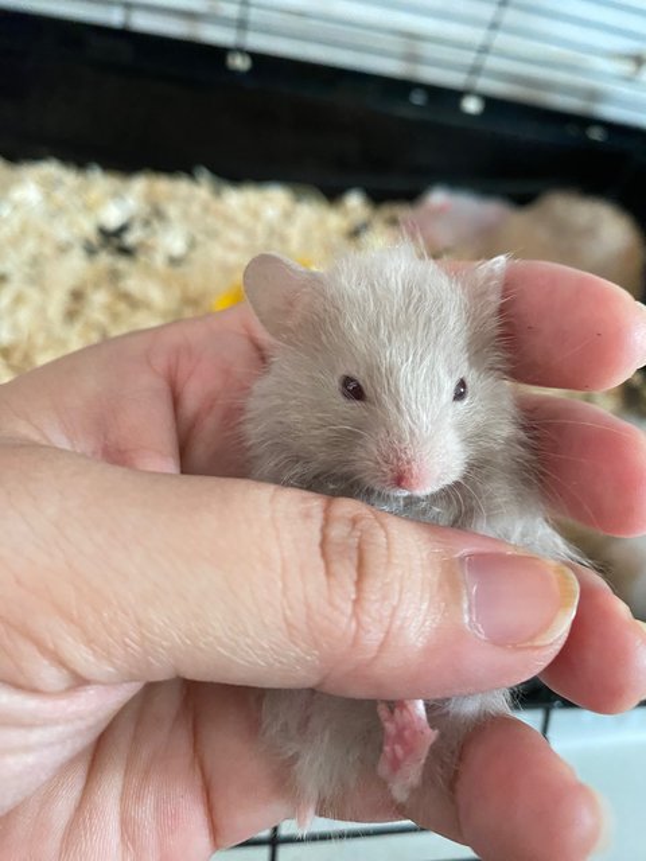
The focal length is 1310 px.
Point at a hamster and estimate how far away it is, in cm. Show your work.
Position in the image: (397, 452)
Endpoints: (393, 795), (397, 246)
Size in the image = sqrt((397 - 393)^2 + (795 - 246)^2) = 549 px
Real size: about 6.5 cm
Distance from the camera = focal length * real size / size in the image = 1310 * 6.5 / 549 = 15.5 cm
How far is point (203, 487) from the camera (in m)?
0.131
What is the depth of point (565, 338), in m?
0.157
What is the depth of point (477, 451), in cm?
15.5
